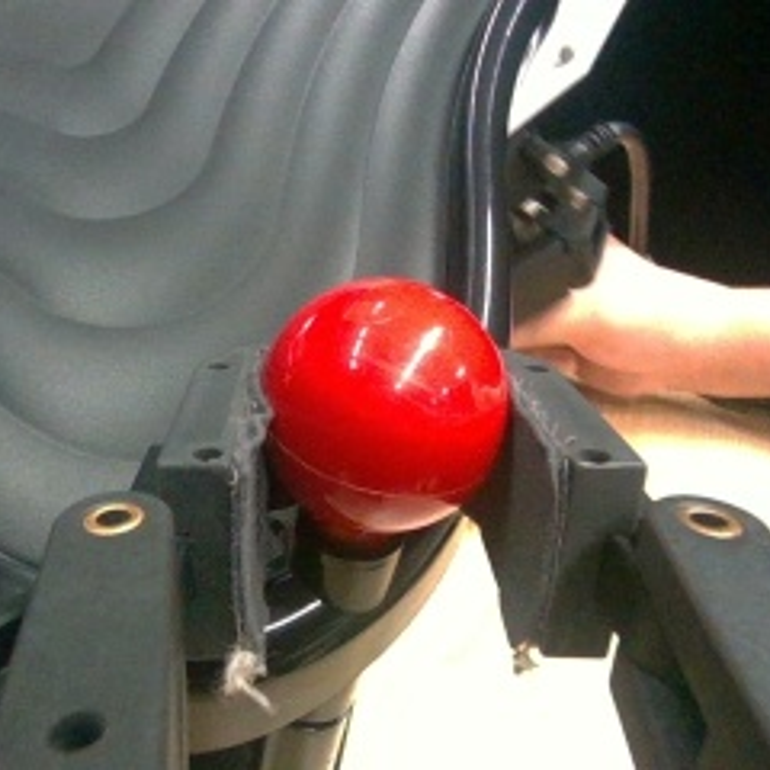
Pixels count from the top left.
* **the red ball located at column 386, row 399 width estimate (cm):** 3.2
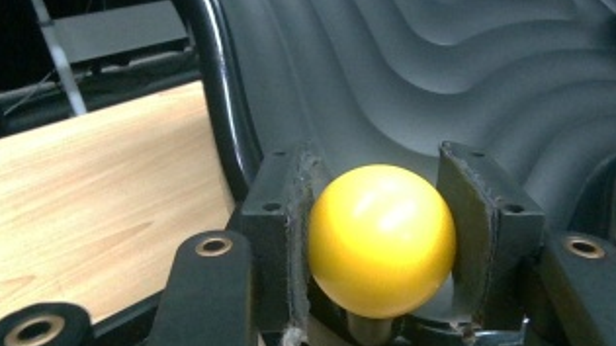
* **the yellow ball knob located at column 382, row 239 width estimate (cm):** 3.2
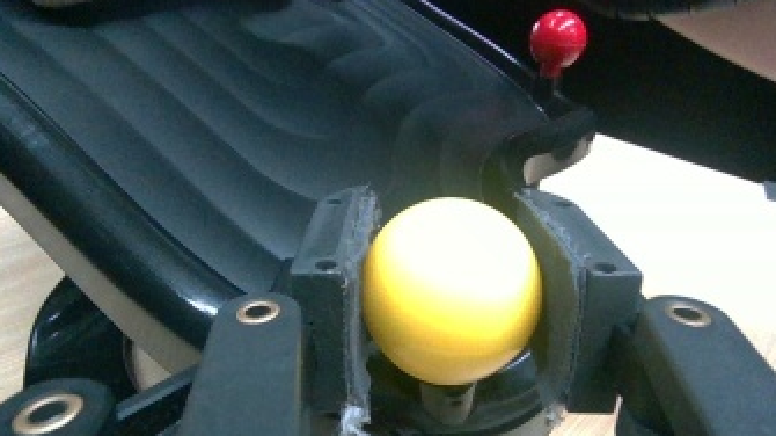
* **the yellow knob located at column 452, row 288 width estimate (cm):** 3.2
